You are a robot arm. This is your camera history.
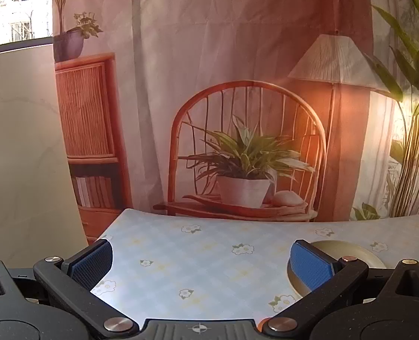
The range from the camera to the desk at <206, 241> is 58.2 centimetres.
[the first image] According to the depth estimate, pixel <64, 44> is 63.5 centimetres from the camera.
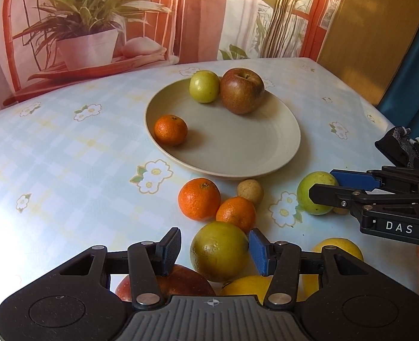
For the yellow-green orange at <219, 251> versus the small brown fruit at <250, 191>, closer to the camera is the yellow-green orange.
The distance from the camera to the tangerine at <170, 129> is 23.6 centimetres.
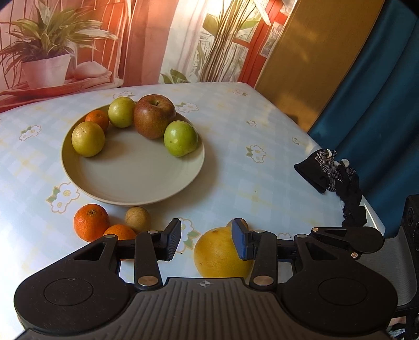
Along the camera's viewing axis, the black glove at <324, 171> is 33.9 centimetres out.
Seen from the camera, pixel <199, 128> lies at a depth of 34.2 centimetres.
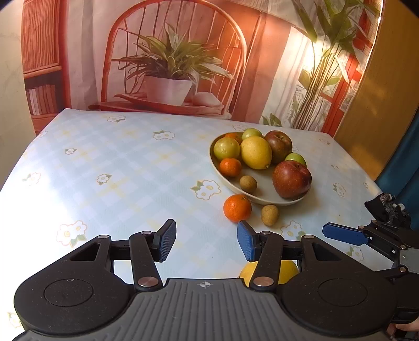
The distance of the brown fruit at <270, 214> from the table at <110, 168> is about 25.5 centimetres.
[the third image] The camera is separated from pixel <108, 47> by 35.9 centimetres.
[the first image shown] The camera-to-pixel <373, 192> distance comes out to 71.2 centimetres.
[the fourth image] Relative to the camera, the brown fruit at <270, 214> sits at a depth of 25.5 centimetres.
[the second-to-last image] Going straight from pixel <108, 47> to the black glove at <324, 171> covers 56.4 centimetres.
